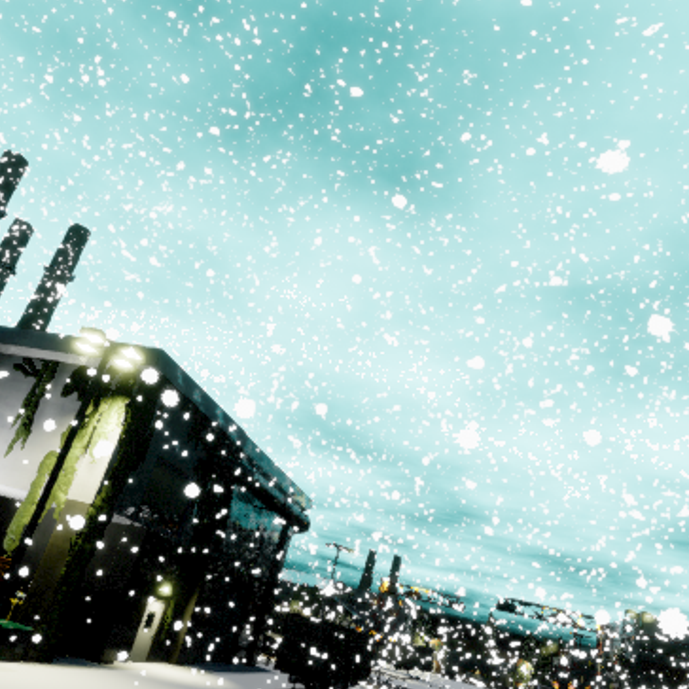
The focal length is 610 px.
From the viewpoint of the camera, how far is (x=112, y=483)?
20746 millimetres

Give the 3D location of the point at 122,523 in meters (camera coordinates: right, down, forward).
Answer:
(-8.99, 7.40, 24.14)

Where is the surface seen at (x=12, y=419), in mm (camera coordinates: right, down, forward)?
(-11340, 2707, 20695)

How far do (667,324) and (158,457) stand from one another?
23.0m

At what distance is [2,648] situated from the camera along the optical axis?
16.9 metres

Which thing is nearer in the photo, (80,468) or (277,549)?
(80,468)

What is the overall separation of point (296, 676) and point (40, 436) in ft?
49.7

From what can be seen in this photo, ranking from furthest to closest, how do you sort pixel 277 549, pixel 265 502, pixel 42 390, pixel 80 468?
pixel 277 549 → pixel 265 502 → pixel 42 390 → pixel 80 468

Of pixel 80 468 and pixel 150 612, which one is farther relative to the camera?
pixel 150 612

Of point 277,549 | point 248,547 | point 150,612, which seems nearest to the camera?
point 150,612

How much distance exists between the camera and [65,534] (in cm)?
1952

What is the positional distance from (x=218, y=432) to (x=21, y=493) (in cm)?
816

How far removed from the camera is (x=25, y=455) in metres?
21.9

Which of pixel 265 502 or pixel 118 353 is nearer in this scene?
pixel 118 353

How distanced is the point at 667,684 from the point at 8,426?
86.6 meters

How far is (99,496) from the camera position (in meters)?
20.2

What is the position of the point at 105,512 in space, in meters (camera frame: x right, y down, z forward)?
(-8.16, 5.85, 20.39)

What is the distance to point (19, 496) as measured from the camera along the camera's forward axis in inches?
960

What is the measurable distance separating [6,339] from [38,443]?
4.42 m

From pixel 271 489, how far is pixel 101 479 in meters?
12.6

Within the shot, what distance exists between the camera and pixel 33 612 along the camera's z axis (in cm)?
1845

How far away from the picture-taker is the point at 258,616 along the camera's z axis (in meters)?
36.1

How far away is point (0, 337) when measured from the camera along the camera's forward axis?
23530 mm
